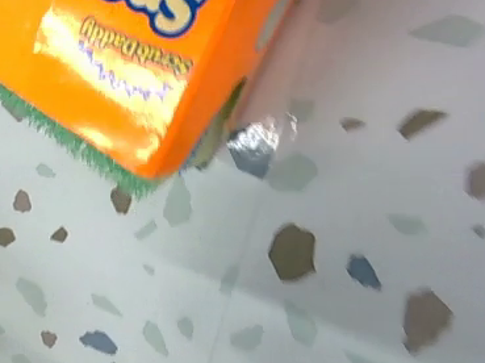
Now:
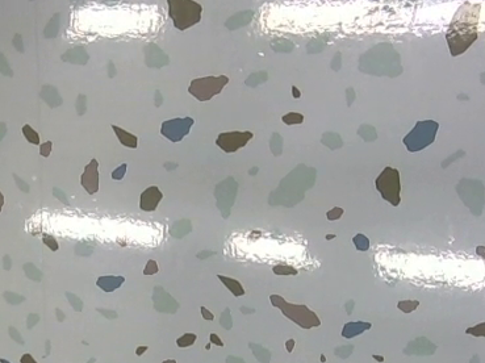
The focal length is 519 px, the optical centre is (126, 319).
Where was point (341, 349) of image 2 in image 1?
out of view
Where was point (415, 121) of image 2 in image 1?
out of view
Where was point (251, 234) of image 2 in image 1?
out of view
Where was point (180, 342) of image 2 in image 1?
out of view
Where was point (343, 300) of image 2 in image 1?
out of view
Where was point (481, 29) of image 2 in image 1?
out of view
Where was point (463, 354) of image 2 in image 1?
out of view
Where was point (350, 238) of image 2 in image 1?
out of view
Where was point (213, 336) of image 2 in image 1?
out of view
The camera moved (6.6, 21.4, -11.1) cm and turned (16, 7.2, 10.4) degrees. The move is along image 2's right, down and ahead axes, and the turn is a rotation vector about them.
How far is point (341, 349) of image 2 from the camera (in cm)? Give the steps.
Match in image 1: out of view, so can't triangulate
Depth by eye ≈ 29.5 cm
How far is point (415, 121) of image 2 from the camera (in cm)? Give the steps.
Match in image 1: out of view, so can't triangulate
Depth by eye ≈ 24.3 cm
